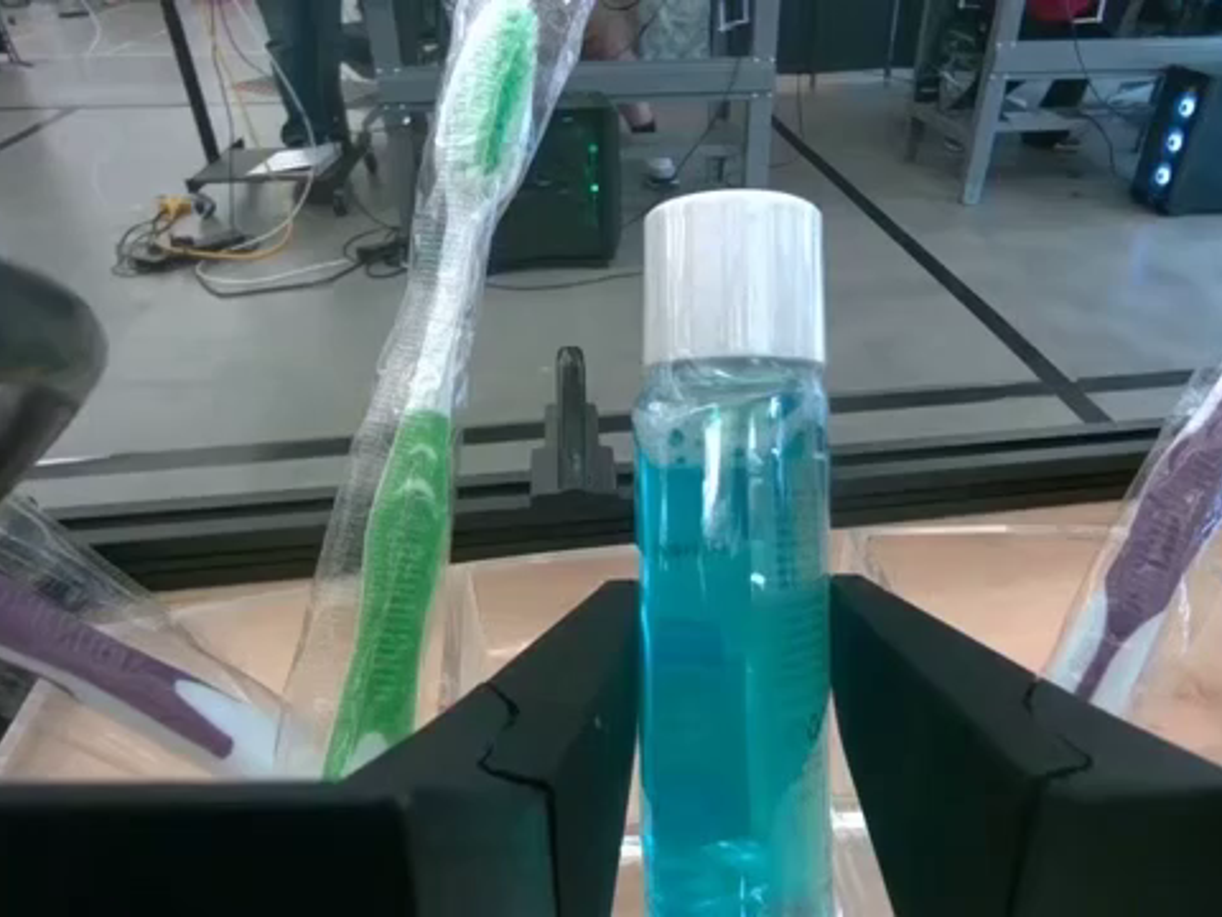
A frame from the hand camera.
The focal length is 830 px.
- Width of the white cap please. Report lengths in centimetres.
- ~2.1 cm
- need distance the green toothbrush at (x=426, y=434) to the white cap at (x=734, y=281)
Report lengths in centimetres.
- ~5.7 cm
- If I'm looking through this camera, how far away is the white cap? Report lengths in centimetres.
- ~9.3 cm
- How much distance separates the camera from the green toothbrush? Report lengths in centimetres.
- ~12.5 cm
